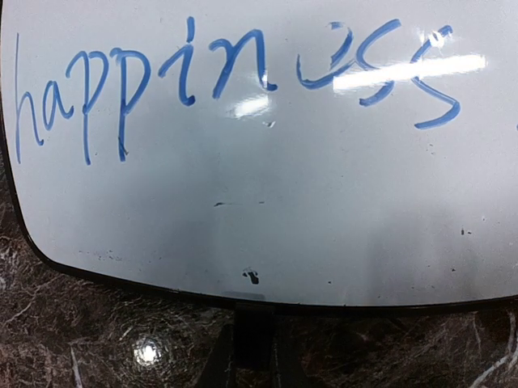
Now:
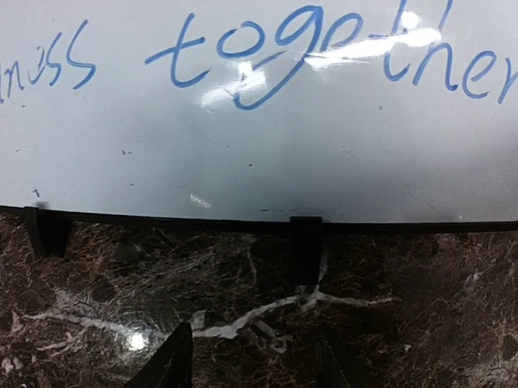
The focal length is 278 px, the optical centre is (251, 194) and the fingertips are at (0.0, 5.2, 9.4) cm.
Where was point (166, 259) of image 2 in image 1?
[400, 344]
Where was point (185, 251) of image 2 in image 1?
[420, 333]
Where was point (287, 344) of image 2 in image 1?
out of view
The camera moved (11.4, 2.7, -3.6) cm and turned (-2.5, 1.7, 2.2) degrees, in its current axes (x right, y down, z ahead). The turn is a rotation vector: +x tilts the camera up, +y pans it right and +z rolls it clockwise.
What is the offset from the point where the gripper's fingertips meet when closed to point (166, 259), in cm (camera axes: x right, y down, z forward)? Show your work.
In image 1: (400, 344)
Lens distortion: too large to triangulate
Depth ~ 14.3 cm
Right of the camera ~ -4.6 cm
Down from the camera ~ 3.5 cm
Offset = (right, down, depth) - fingertips = (-4.6, 3.5, 14.3) - (0.0, 5.2, 9.4) = (-4.6, -1.7, 4.9) cm
Between the fingers? no
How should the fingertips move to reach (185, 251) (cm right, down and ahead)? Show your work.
In image 1: (420, 333)
Lens distortion: too large to triangulate
Depth ~ 14.4 cm
Right of the camera = (x - centre x) * depth / focal length = (185 - 251) * 14.4 / 278 = -3.4 cm
Down from the camera = (y - centre y) * depth / focal length = (251 - 194) * 14.4 / 278 = 3.0 cm
Offset = (right, down, depth) - fingertips = (-3.4, 3.0, 14.4) - (0.0, 5.2, 9.4) = (-3.4, -2.2, 5.0) cm
Between the fingers? no
